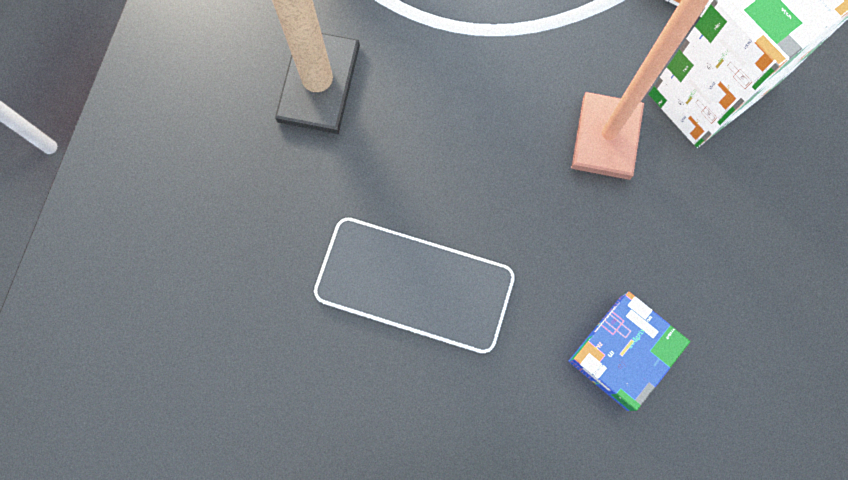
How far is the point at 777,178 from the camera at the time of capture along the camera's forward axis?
2.242ft

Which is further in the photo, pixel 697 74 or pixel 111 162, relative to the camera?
pixel 111 162

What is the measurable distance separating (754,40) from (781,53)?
0.02m

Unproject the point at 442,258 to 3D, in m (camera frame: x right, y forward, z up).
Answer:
(0.016, 0.660, -0.016)

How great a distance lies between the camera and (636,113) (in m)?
0.68

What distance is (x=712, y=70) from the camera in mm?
596

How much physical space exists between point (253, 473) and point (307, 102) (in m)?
0.32

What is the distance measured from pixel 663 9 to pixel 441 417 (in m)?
0.42

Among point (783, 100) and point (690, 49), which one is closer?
point (690, 49)

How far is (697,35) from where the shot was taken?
0.58m

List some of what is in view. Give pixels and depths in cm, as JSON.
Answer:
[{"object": "box", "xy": [629, 352], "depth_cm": 62.1}]

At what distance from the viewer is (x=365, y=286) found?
2.147 ft

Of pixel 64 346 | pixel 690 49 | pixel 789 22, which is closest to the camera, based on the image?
pixel 789 22

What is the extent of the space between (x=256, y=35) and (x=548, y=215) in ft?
1.02

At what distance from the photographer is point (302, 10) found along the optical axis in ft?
1.82

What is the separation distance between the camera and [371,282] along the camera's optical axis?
0.66 metres

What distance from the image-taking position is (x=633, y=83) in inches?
22.62

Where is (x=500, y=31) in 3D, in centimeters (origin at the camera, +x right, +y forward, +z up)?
(5.3, 54.0, 14.4)
